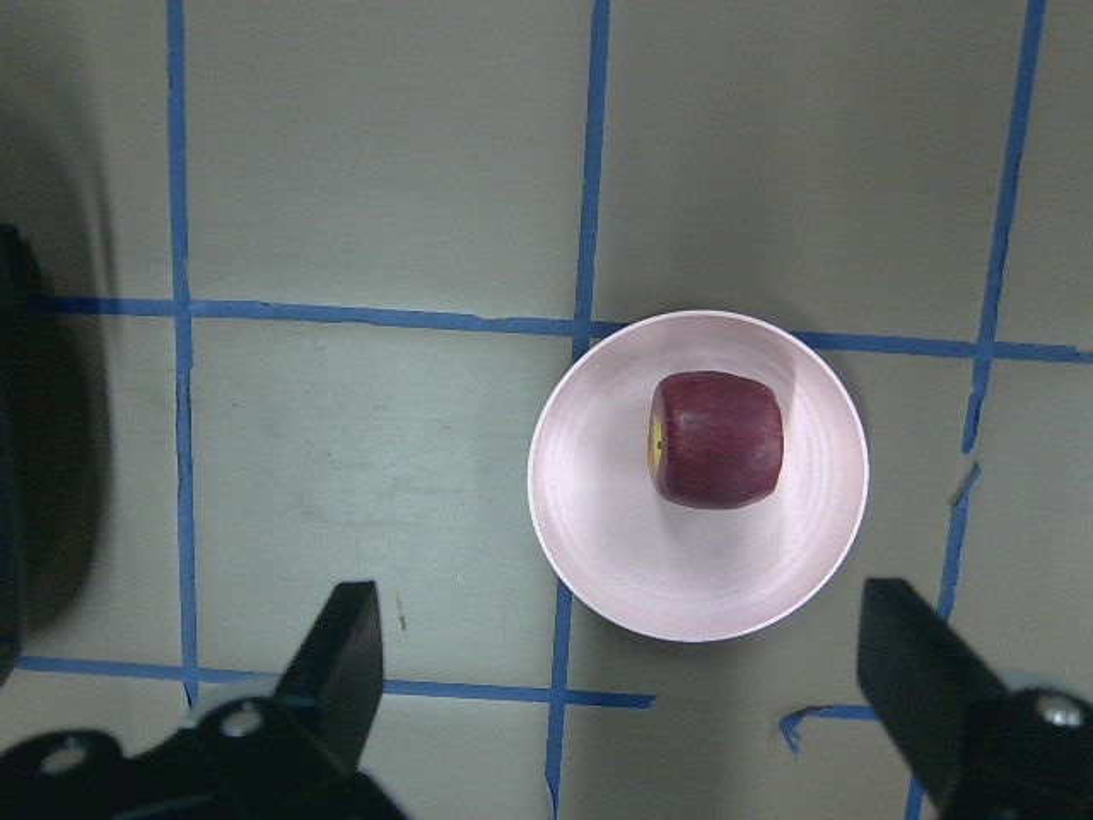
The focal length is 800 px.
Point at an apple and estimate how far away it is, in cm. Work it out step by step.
Location: (718, 439)
Edge pixels: (714, 371), (714, 509)
Size in pixels = 509 - 371 = 138 px
Physical size ≈ 7.2 cm
Depth = focal length · physical size / size in pixels = 800 · 7.2 / 138 = 41.7 cm
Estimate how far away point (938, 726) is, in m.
0.115
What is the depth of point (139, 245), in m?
0.465
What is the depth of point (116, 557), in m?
0.498
